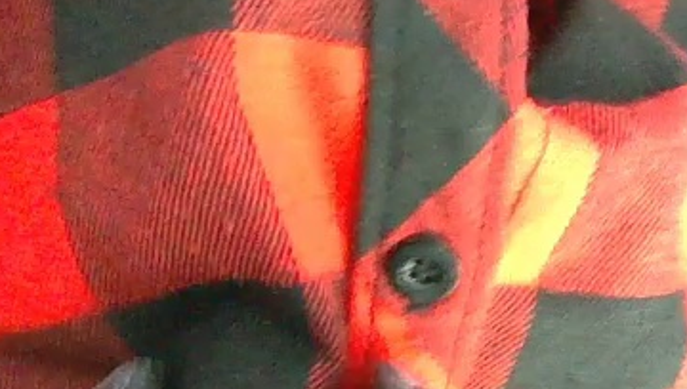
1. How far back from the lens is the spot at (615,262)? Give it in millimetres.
163 millimetres
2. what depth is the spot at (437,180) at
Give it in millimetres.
131 millimetres
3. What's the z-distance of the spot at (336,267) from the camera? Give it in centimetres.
12.6 centimetres
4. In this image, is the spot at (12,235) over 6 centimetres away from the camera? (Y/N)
Y
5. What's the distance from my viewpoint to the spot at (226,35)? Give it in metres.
0.119 metres
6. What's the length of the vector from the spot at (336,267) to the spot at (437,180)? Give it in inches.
0.8 inches
